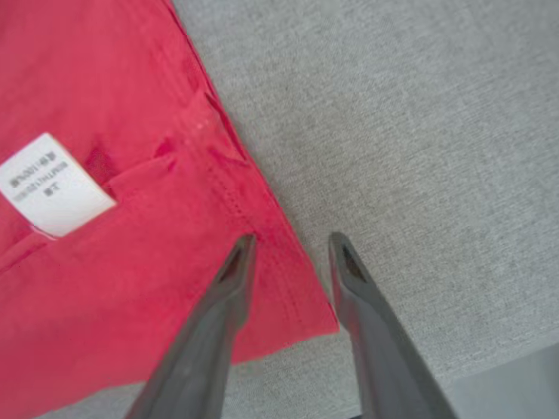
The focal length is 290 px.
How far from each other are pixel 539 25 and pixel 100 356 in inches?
9.31

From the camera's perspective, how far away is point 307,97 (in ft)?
0.406

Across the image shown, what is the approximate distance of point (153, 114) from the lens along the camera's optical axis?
138 mm

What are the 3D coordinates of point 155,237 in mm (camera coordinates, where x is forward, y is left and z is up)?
(131, 54, -13)

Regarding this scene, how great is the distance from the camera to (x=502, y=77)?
0.369ft

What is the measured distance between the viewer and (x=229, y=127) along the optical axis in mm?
129

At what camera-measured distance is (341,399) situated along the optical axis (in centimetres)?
11.7

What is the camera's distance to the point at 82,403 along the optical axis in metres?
0.137

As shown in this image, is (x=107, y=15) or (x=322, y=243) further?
(x=107, y=15)

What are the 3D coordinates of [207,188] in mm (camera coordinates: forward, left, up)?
(132, 31, 9)

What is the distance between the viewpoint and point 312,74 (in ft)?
0.408

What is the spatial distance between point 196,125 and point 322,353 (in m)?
0.113

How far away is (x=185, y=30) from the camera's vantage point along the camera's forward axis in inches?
5.34

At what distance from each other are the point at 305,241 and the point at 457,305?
6.8 centimetres

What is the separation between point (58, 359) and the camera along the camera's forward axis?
0.133 meters

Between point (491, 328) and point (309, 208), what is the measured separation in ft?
0.298

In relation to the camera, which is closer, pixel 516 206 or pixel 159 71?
pixel 516 206

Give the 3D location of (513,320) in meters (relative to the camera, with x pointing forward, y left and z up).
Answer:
(0.109, -0.097, -0.046)

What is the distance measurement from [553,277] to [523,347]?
0.105ft

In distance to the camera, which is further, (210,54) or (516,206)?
(210,54)

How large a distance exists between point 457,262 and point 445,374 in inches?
1.88
